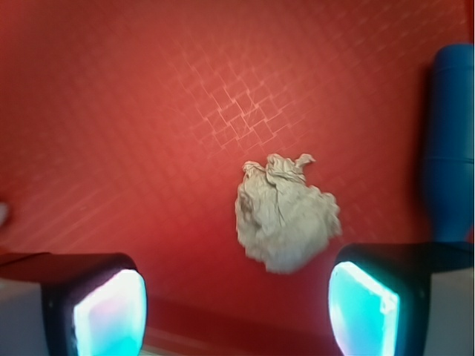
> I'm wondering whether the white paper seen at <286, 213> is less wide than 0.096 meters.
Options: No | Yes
Yes
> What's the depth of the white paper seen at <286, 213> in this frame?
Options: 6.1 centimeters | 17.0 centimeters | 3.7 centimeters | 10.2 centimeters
10.2 centimeters
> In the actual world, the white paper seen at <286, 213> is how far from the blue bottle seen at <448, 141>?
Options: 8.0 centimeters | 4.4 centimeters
8.0 centimeters
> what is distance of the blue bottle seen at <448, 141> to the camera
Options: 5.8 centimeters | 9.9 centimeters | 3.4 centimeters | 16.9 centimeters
9.9 centimeters
